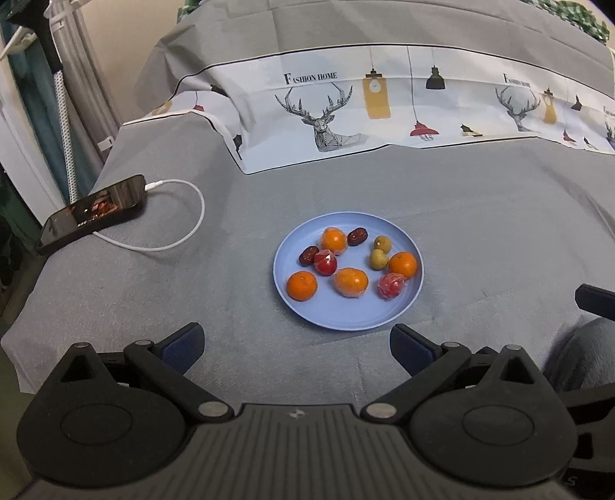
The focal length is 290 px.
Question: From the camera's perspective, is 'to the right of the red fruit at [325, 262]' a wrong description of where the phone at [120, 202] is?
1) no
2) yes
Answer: 2) yes

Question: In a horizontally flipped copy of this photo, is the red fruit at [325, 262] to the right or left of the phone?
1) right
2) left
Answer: 2) left

